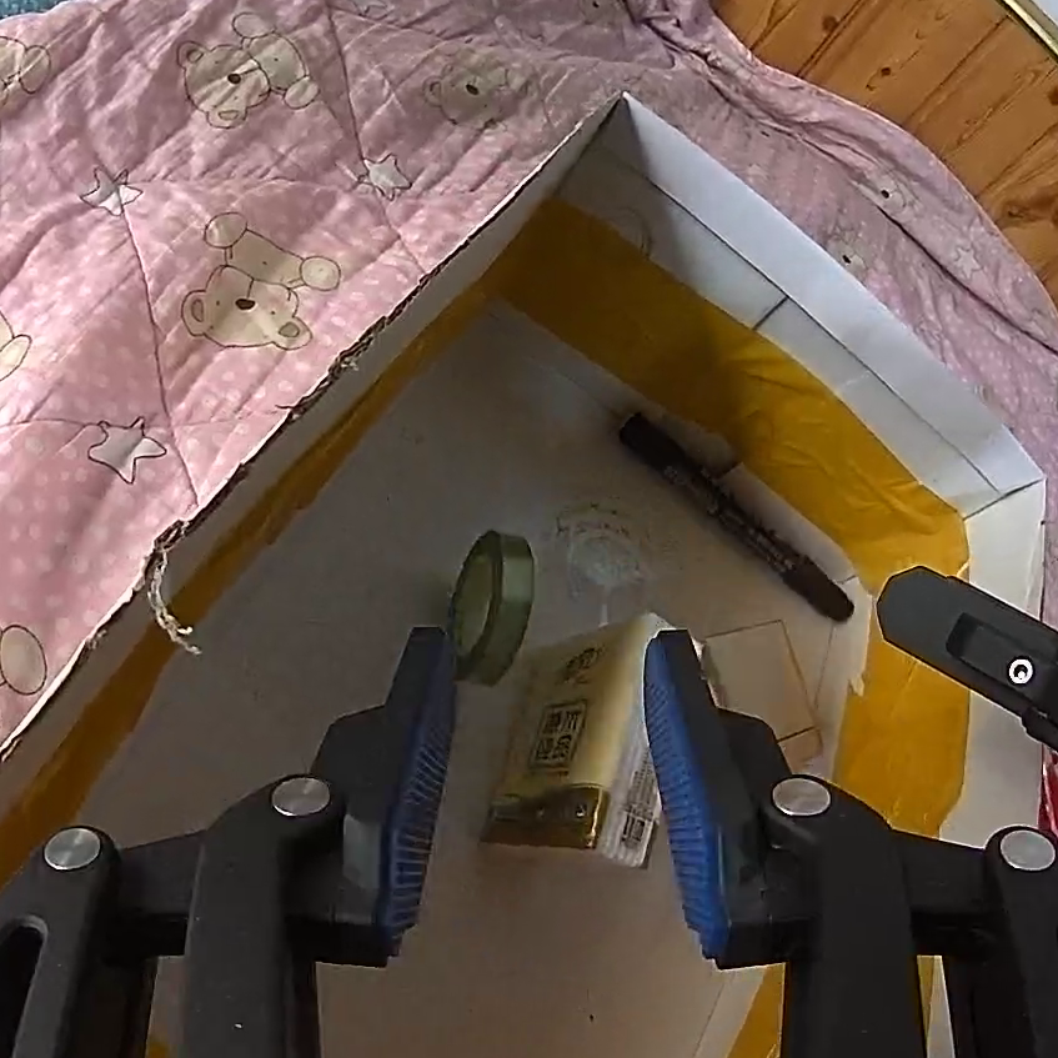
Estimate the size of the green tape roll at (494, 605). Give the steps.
Physical size ≈ 4.9 cm
Edge pixels: (474, 682), (506, 533)
Size in the image = sqrt((506 - 474)^2 + (682 - 533)^2) = 152 px
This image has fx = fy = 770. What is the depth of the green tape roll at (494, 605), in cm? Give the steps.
Depth = focal length * physical size / size in the image = 770 * 4.9 / 152 = 24.8 cm
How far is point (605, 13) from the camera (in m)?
0.492
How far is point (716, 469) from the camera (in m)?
0.332
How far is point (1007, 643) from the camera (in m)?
0.135
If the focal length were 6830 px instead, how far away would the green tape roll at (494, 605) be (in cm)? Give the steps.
Depth = focal length * physical size / size in the image = 6830 * 4.9 / 152 = 220.2 cm
